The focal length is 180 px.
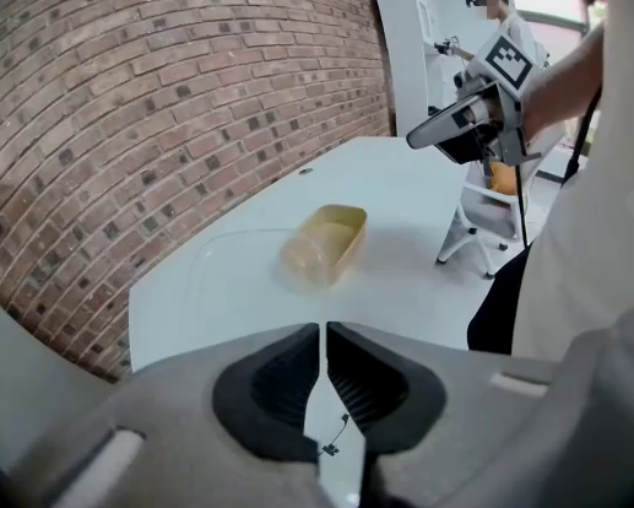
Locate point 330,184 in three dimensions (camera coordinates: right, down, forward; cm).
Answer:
(4.2, -21.7, 55.3)

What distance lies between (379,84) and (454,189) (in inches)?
44.01

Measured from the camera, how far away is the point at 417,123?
3.323 ft

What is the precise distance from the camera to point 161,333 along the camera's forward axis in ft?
1.015

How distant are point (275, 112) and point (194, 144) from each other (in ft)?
1.062

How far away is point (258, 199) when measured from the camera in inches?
23.80

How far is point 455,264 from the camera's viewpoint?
3.432 feet

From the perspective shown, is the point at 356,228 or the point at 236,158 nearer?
the point at 356,228

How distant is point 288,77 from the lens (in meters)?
0.536

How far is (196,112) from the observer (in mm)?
400

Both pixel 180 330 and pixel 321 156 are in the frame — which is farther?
pixel 321 156

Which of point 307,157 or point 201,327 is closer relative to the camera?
point 201,327

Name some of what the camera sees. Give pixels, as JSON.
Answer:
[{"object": "person", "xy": [494, 11]}]

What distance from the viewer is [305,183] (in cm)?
60.2

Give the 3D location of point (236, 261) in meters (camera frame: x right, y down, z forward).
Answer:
(-0.184, 0.020, 0.406)

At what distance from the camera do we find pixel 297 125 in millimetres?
663

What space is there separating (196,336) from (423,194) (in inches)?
22.88

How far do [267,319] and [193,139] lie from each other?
54.5 centimetres
